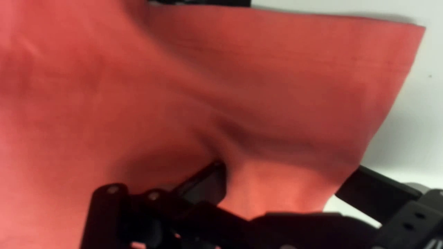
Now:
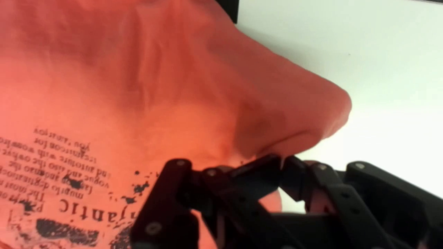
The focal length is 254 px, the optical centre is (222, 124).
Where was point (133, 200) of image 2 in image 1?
out of view
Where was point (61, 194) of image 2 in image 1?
out of view
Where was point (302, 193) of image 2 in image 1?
on the gripper
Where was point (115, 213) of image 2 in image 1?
out of view
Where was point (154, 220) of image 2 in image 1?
on the gripper
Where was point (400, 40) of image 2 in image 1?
out of view
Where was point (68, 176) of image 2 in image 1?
out of view
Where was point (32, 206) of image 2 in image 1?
out of view
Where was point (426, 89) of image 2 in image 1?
out of view
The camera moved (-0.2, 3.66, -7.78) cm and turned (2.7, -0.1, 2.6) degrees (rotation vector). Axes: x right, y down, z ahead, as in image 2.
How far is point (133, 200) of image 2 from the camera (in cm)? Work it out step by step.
In image 1: out of view, so can't triangulate
Estimated depth: about 21.8 cm
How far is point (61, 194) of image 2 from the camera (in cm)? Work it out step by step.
In image 1: out of view, so can't triangulate
Estimated depth: about 21.6 cm
